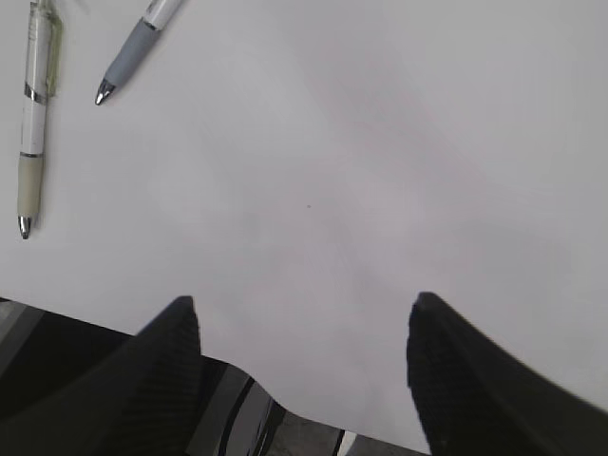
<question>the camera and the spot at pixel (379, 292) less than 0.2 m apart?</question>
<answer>nope</answer>
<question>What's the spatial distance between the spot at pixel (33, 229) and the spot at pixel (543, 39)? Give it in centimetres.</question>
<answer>about 31.8 cm</answer>
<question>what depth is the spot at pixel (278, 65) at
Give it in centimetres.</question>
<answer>about 26.0 cm</answer>
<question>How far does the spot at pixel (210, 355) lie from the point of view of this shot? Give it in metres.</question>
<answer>about 0.314 m</answer>
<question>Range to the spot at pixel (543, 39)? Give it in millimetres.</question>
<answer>about 247 mm</answer>
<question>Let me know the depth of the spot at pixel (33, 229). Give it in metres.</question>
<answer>about 0.297 m</answer>
